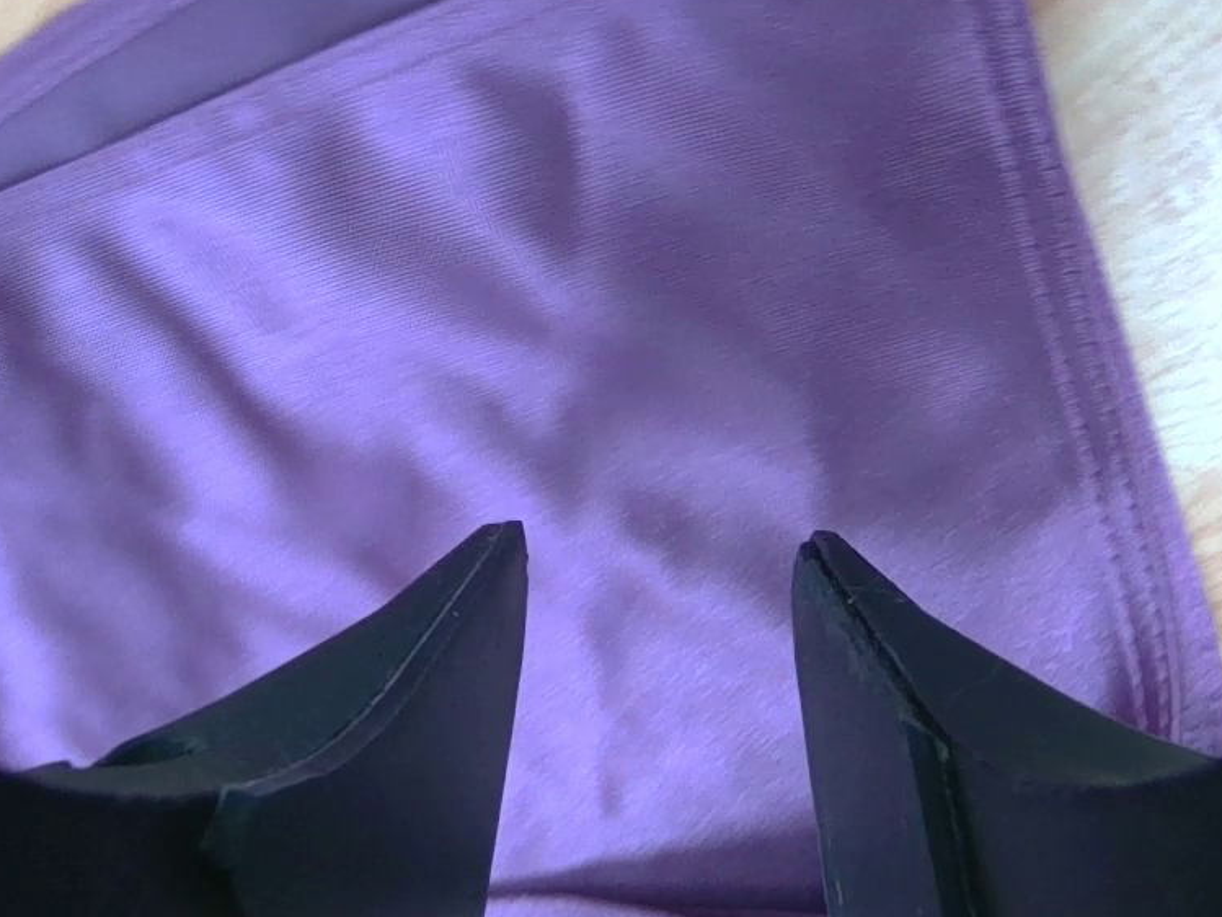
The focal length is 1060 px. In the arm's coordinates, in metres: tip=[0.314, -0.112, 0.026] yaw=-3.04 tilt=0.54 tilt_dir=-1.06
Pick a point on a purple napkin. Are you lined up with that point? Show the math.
Purple napkin: pixel (537, 219)
Going straight down, the gripper lands at: (677, 506)
Gap right in the picture ≈ -0.019 m
Gap up in the picture ≈ 0.044 m
Picture right, in the arm's axes = (cos(yaw), sin(yaw)) = (cos(-3.04), sin(-3.04)) = (-0.995, -0.101)
Picture up, in the arm's axes = (-sin(yaw), cos(yaw)) = (0.101, -0.995)
Move = gap right × picture right + gap up × picture up = -0.019 × (-0.995, -0.101) + 0.044 × (0.101, -0.995) = (0.023, -0.042) m
Target = tip + move = (0.314, -0.112) + (0.023, -0.042) = (0.337, -0.154) m
Distance to move = √(0.023² + (-0.042)²) = 0.048 m
Lined up (within 0.02 m)? 0.048 ≥ 0.02, so no
